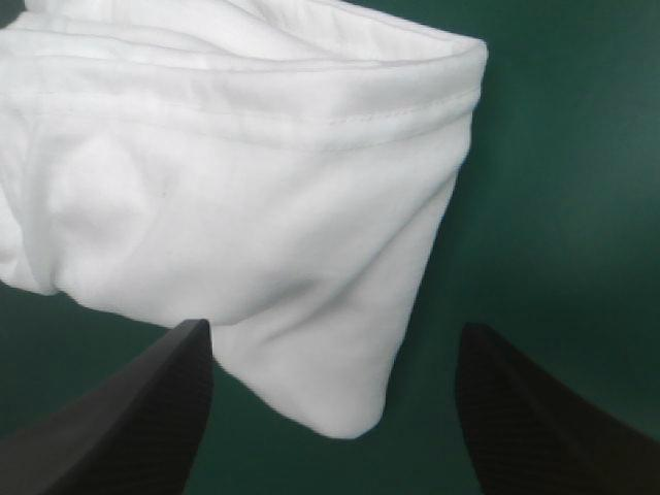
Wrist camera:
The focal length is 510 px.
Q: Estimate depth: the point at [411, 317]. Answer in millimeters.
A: I'd say 178 mm.
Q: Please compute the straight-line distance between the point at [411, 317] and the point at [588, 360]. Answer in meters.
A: Approximately 0.055 m.
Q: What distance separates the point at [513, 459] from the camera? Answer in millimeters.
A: It's 90 mm away.
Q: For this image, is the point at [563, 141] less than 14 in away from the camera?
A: Yep.
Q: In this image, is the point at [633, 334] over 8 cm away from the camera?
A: Yep.
